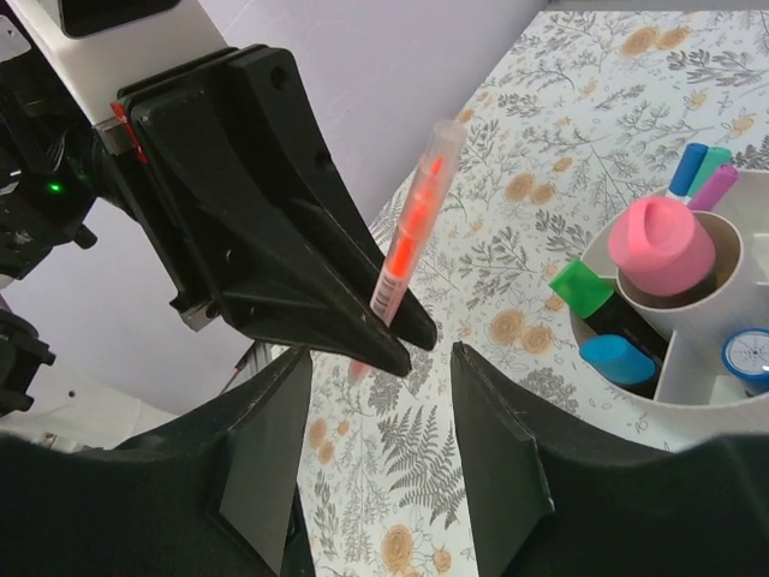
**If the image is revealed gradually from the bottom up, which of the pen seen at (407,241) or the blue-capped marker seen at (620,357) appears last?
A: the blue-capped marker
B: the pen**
B

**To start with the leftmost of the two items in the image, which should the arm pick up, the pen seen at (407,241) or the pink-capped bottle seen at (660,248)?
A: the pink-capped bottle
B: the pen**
B

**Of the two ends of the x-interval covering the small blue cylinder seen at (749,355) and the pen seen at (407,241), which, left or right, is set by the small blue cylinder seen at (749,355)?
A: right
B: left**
A

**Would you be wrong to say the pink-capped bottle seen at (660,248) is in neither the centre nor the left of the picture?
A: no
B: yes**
A

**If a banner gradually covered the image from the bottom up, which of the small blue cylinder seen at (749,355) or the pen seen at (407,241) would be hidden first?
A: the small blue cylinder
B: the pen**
A

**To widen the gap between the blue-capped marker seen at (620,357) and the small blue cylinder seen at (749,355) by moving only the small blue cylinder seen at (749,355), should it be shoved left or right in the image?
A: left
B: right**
B

